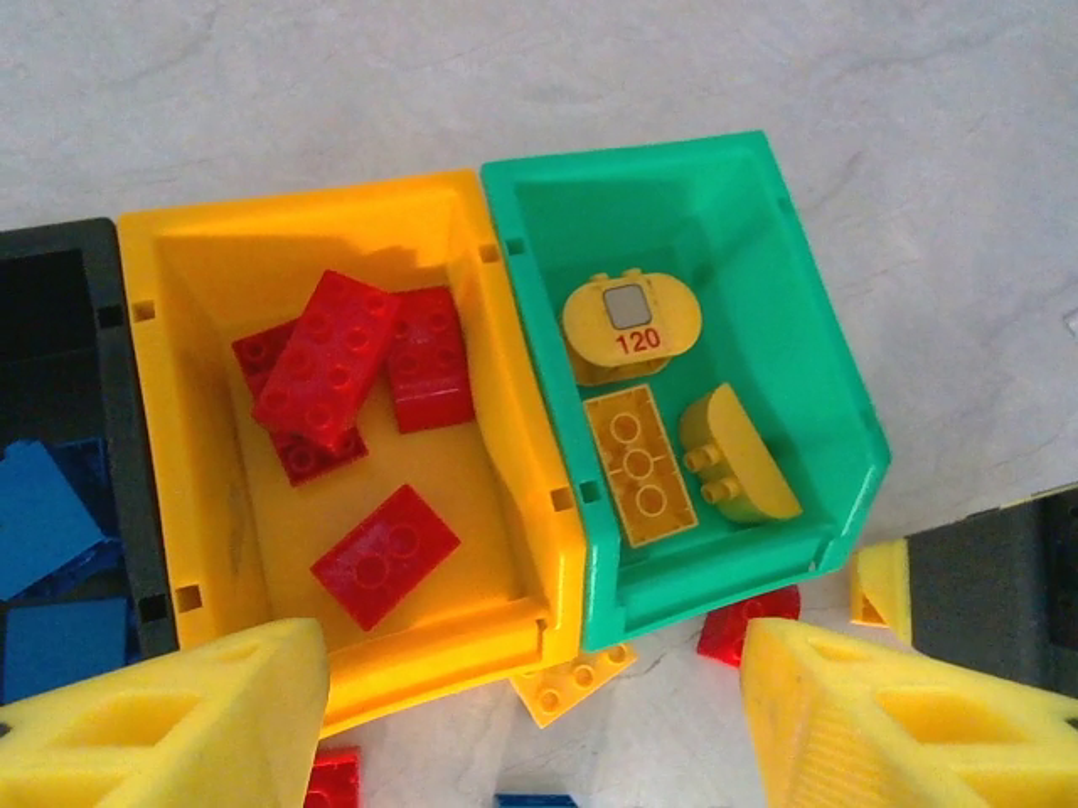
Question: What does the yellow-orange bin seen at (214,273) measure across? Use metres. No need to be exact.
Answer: 0.12 metres

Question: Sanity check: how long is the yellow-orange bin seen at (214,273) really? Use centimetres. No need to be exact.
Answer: Estimated 18 centimetres.

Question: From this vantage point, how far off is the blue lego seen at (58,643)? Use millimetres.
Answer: About 229 millimetres from the camera.

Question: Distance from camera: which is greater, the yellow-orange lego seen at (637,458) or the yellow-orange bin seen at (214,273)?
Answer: The farther one is the yellow-orange lego.

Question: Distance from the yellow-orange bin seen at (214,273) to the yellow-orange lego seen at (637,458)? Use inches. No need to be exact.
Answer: The distance is about 7 inches.

